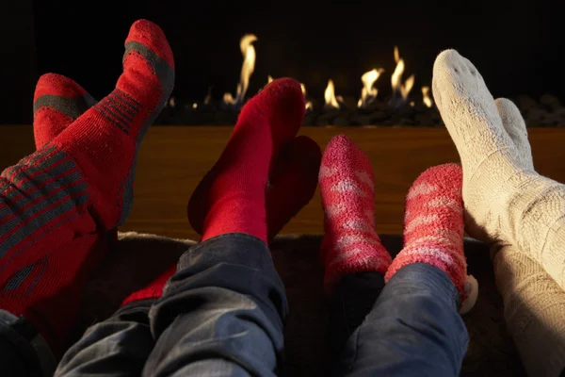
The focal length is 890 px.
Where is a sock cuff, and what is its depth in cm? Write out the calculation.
Location: (433, 260)
Opposite edges: (396, 256), (466, 270)
Span in pixels = sqrt((466 - 396)**2 + (270 - 256)**2) = 71 px
Actual span ~ 8.5 cm
Distance from the camera = focal length * actual span / span in pixels = 890 * 8.5 / 71 = 106.5 cm
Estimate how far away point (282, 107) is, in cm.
142.4
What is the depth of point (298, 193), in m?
1.37
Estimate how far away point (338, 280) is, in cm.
113.1
